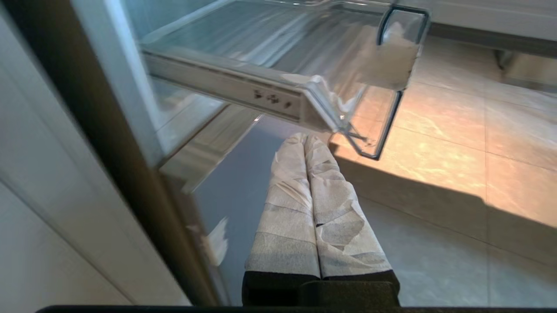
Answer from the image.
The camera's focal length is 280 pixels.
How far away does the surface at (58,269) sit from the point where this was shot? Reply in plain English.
It's about 0.50 m away.
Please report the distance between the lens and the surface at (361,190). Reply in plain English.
Looks like 1.29 m.
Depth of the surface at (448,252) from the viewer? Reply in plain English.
Maybe 1.09 m.
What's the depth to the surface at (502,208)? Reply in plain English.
That's 1.24 m.
